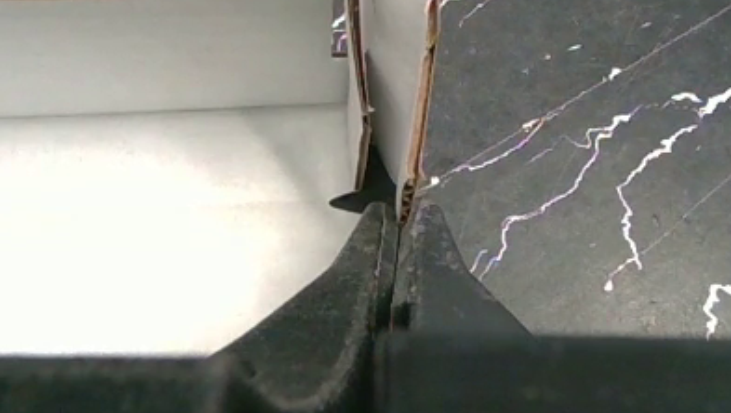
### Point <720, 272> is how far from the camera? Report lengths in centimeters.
Seen from the camera, point <720, 272> lies at a depth of 18.8 centimeters.

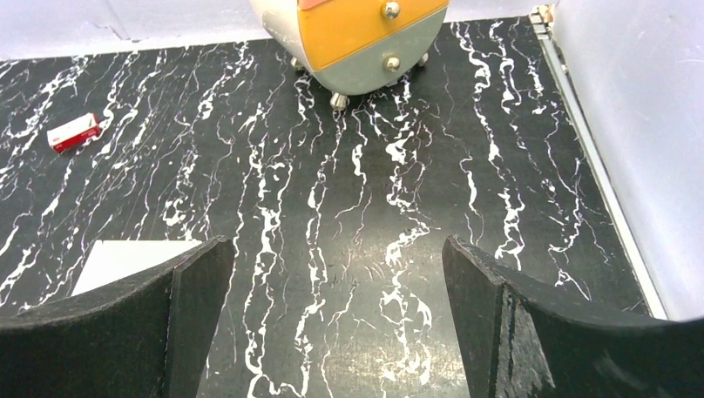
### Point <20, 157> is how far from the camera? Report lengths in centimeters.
Seen from the camera, point <20, 157> lies at a depth of 58.6 centimeters.

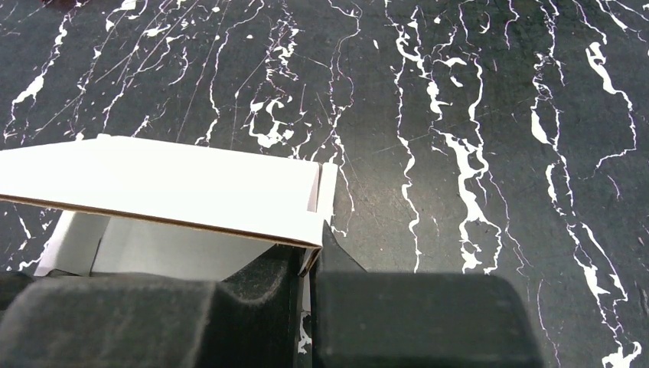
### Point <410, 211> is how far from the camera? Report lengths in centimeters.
Seen from the camera, point <410, 211> lies at a depth of 19.9 centimeters.

